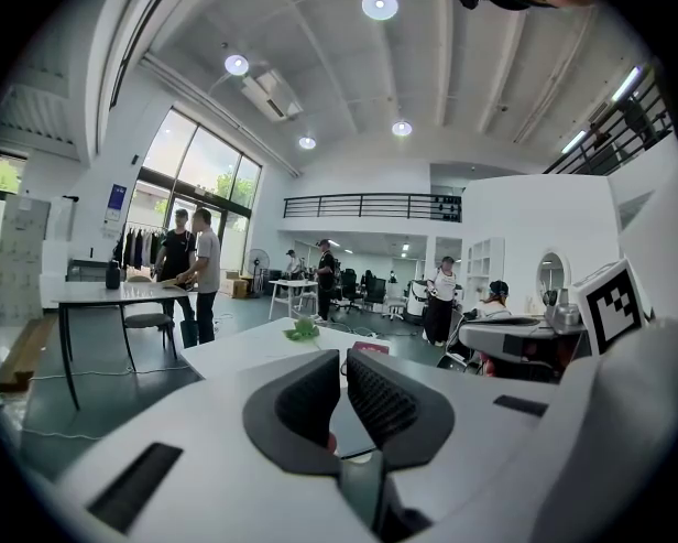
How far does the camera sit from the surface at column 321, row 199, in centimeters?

587.1 cm

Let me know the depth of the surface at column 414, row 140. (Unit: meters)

4.761 m

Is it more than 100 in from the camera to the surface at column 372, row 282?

Yes

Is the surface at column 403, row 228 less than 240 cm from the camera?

No

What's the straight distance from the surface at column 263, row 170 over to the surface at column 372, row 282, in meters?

5.414 m

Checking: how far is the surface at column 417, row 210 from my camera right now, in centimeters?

485.5 cm

